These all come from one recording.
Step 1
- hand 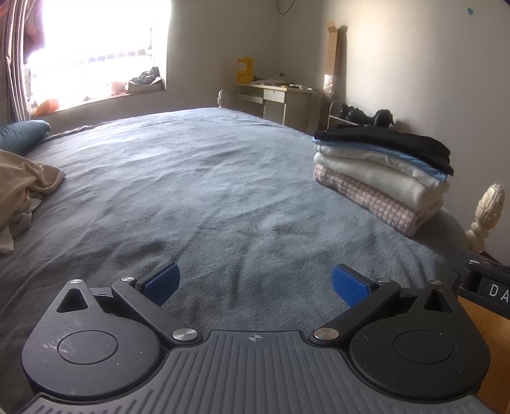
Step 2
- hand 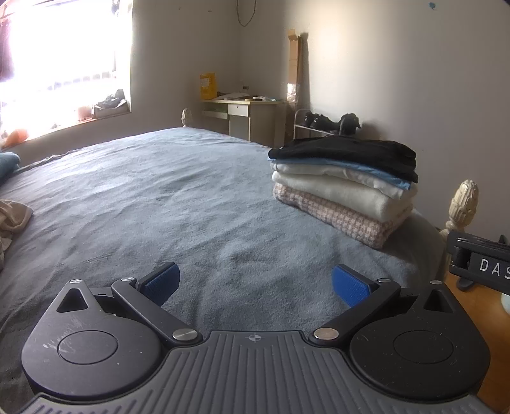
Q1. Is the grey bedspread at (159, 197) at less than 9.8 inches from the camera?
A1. No.

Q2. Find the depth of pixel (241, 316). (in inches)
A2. 11.3 inches.

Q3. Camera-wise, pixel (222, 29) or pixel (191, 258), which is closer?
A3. Pixel (191, 258).

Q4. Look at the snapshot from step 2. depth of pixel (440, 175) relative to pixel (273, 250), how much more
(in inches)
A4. 32.1 inches.

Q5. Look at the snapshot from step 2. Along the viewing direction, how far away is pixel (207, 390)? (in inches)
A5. 1.6 inches.

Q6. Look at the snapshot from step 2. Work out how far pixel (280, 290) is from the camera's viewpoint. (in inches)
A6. 12.8 inches.

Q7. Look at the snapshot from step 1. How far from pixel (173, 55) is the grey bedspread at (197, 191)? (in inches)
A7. 78.3 inches.

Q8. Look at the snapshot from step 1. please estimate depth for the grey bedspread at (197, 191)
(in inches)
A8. 20.3 inches.

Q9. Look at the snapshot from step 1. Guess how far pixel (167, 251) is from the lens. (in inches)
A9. 13.4 inches.

